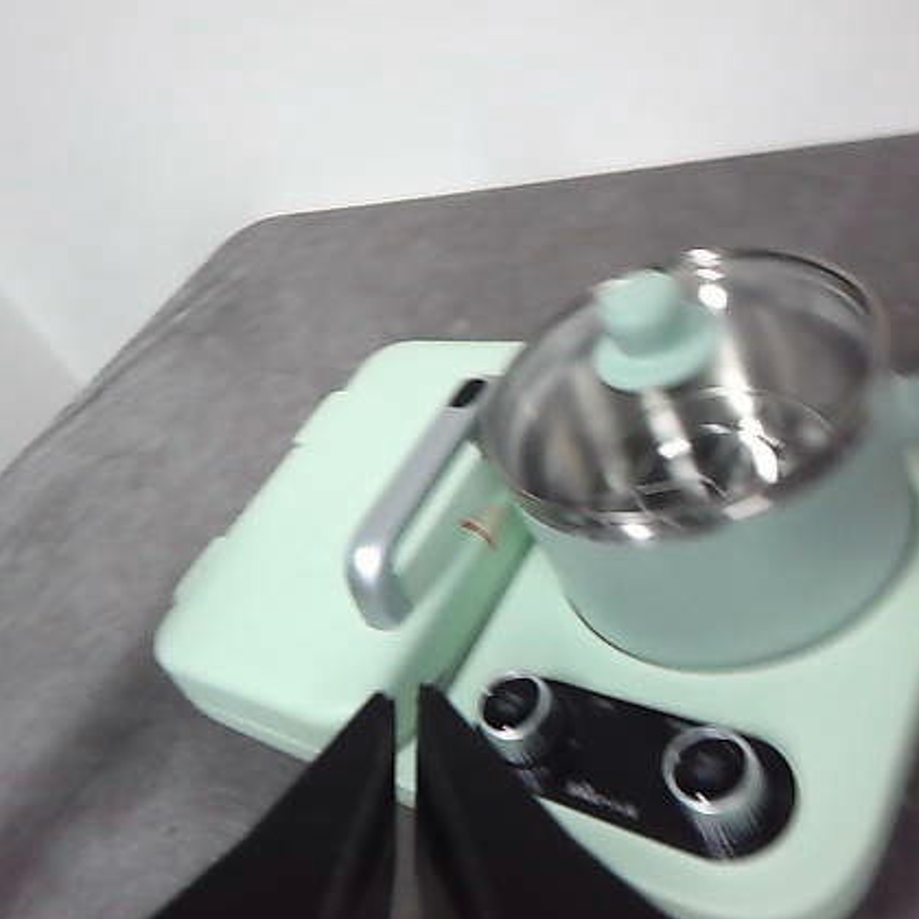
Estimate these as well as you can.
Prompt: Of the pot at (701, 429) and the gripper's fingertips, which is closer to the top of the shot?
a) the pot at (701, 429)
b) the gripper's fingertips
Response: a

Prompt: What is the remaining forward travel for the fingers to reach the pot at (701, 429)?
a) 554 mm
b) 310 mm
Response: b

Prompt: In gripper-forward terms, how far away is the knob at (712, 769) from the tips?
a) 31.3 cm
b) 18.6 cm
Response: b

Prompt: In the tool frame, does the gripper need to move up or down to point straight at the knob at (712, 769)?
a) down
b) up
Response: a

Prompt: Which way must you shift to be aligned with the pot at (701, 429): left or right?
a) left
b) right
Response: b

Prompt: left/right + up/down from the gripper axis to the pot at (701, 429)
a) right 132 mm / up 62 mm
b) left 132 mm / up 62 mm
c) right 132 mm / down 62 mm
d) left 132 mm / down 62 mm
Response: c

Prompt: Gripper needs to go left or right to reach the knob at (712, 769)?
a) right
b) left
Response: a

